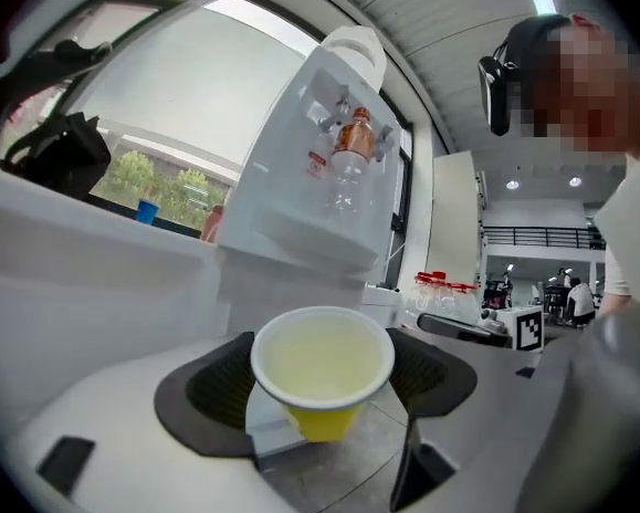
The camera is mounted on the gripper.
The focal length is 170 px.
Input: I want to know how far pixel (x=221, y=175) is from the camera.
Output: 2.3ft
Input: I want to know how far pixel (x=421, y=132) is from the camera.
Output: 5.2ft
Input: I want to know how far pixel (x=411, y=123) is from the camera.
Output: 5.6ft
Input: I want to know how far pixel (x=413, y=155) is from the camera.
Output: 5.4ft
Input: I want to know how far pixel (x=462, y=218) is from the camera.
Output: 3.8ft
Input: I want to know how far pixel (x=392, y=117) is from the camera.
Output: 1.1ft
Input: Depth estimate for pixel (x=404, y=158), please.
Output: 5.2ft
Input: Quick check: how far is pixel (x=462, y=218) from pixel (x=221, y=175)?
Output: 5.8ft
